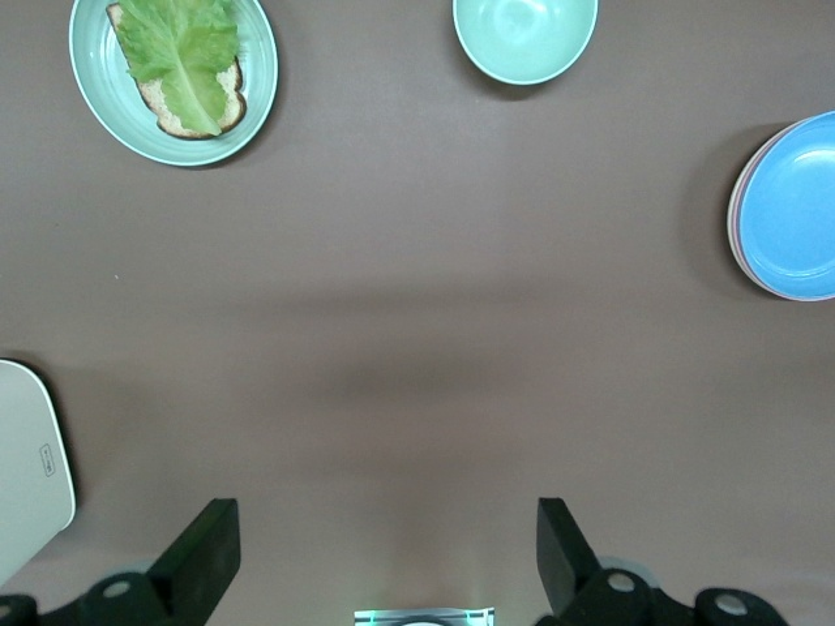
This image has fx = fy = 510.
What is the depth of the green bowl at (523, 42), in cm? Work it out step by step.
Actual span ≈ 12.0 cm
Edge pixels: (461, 42), (587, 42)
Apparent span = 587 - 461 = 126 px
Depth = focal length · actual span / apparent span = 510 · 12.0 / 126 = 48.6 cm
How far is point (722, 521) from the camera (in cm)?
67.4
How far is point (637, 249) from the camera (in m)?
0.577
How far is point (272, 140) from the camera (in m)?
0.537
